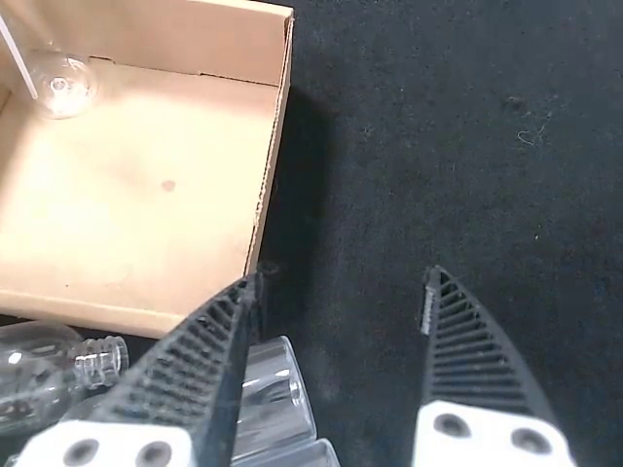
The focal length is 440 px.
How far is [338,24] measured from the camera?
27.0 cm

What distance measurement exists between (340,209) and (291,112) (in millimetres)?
64

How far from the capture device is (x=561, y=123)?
0.25m

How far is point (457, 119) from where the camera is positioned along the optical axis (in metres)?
0.25

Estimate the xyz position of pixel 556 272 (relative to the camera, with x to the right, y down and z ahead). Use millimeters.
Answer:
(123, 22, 218)

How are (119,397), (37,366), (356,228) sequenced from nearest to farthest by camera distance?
(119,397)
(37,366)
(356,228)

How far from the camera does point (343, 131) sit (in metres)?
0.24

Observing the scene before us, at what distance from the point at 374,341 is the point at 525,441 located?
0.12m

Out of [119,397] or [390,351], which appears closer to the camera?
[119,397]

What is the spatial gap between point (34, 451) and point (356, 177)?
188 mm

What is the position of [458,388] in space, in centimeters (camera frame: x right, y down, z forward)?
(3.2, 3.4, 9.4)

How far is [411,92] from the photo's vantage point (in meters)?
0.25

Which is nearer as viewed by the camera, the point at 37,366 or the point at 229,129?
the point at 37,366

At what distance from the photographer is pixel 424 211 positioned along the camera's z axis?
0.23 metres

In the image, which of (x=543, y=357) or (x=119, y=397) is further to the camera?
(x=543, y=357)

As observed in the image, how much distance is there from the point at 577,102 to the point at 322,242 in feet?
0.56

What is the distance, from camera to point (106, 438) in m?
0.08

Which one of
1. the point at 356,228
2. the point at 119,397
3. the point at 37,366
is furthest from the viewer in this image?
the point at 356,228

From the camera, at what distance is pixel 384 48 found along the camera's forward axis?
264mm

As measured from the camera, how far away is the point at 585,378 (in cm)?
20.1

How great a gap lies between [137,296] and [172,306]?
0.058 feet

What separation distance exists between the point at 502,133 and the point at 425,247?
82 millimetres

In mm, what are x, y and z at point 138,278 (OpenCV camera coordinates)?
(-80, 24, 213)
